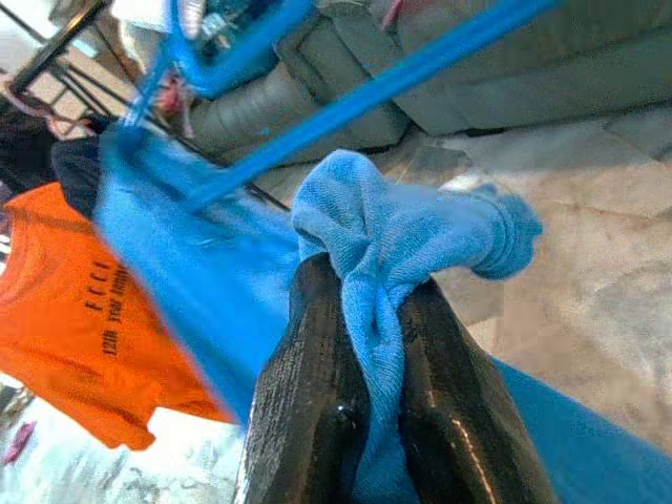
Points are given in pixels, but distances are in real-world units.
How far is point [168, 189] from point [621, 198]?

~883 millimetres

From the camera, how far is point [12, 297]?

About 601 millimetres.

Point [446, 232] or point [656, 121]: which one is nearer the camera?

Pretty sure it's point [446, 232].

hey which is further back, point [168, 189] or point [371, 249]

It's point [168, 189].

